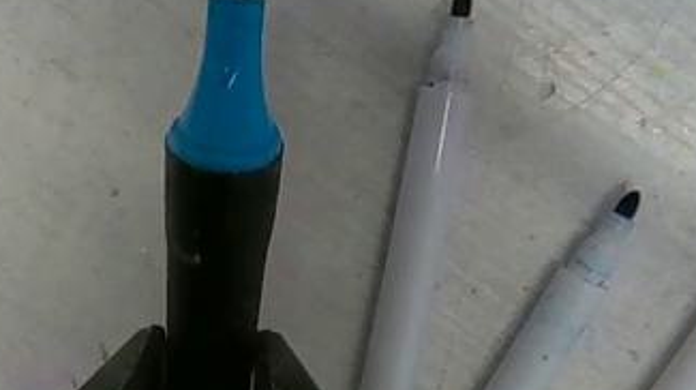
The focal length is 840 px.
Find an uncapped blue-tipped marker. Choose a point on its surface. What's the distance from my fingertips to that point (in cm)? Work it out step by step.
Where the fingertips would meet: pixel (206, 352), depth ≈ 14.9 cm
Uncapped blue-tipped marker: pixel (219, 236), depth ≈ 11.1 cm
Ahead = object depth − fingertip depth = 11.1 − 14.9 = -3.8 cm
Right of the fingertips ≈ 0.3 cm
Down from the fingertips ≈ -1.9 cm
Total distance = √(ahead² + right² + down²) = √((-3.8)² + 0.3² + (-1.9)²) = 4.3 cm
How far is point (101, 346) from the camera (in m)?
0.173
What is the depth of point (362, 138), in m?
0.154
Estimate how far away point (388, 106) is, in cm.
15.2
